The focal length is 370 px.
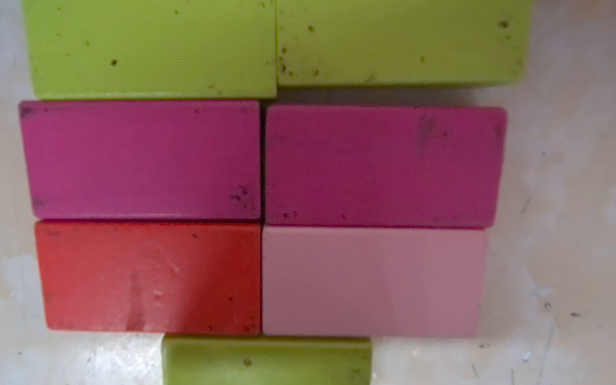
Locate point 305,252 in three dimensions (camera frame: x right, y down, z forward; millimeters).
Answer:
(-1, 15, 98)

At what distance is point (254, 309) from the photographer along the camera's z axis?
9.9 cm

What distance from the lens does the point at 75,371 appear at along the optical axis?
0.367 ft

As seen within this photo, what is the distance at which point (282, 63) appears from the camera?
90mm

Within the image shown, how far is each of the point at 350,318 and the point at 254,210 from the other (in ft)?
0.129

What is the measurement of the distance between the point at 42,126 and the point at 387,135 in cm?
8.7

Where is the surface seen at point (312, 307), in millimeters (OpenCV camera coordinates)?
(1, 30, 101)

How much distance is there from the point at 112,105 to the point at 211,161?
0.090ft

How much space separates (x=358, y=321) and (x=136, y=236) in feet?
0.212

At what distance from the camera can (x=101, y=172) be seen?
9.0 centimetres

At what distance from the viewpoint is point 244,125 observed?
92 mm

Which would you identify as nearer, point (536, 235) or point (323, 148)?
point (323, 148)

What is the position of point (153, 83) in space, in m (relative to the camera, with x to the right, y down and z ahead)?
(-0.038, -0.025, 0.088)

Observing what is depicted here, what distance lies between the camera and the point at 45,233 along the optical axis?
0.298ft

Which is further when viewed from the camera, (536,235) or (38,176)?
(536,235)

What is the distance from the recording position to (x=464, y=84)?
0.097 metres

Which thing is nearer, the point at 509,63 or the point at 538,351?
the point at 509,63

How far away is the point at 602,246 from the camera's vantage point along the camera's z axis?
0.120m

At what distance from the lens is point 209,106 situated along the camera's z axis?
0.296ft
